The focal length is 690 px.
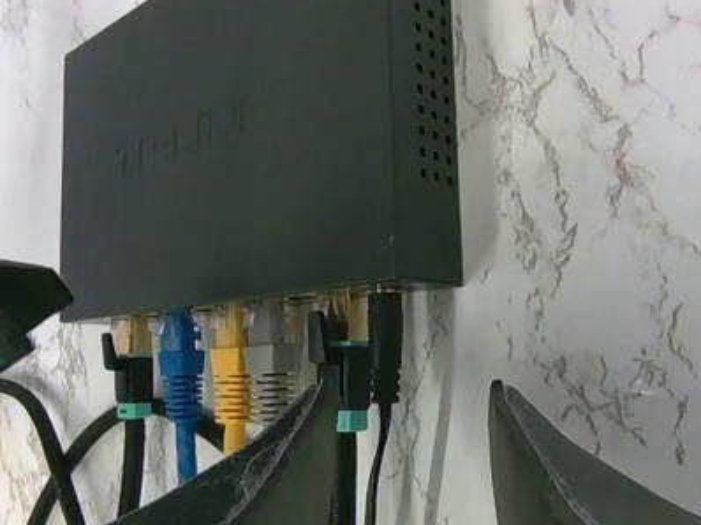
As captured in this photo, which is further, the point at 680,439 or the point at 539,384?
the point at 539,384

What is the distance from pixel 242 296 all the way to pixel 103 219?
0.081 meters

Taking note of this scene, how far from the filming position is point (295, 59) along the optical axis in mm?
176

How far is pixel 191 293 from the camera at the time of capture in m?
0.200

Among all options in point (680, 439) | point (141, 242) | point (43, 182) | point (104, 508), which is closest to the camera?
point (680, 439)

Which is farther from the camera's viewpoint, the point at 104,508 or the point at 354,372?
the point at 104,508

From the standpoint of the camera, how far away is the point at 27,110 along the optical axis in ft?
1.176

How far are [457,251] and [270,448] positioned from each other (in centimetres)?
7.6

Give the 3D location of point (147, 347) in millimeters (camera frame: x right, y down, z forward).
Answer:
(-69, 30, 242)

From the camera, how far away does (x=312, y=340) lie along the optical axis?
0.547ft

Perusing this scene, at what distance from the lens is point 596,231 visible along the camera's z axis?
142mm

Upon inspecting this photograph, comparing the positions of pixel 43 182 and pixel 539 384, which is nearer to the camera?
pixel 539 384

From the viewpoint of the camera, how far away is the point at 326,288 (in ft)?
0.531

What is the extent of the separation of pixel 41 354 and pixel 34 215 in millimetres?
67

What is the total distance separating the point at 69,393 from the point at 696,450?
262mm

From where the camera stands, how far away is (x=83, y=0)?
1.057ft

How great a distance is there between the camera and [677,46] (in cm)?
13.3

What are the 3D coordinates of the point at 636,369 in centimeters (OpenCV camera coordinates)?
(5.8, 2.1, 13.3)

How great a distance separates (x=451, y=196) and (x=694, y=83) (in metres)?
0.058

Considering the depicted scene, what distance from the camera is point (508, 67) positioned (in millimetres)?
161

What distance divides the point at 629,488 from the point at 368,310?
87mm

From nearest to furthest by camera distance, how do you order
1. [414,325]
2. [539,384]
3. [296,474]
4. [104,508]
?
[296,474], [539,384], [414,325], [104,508]

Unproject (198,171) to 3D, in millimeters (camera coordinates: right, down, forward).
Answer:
(-43, -25, 202)
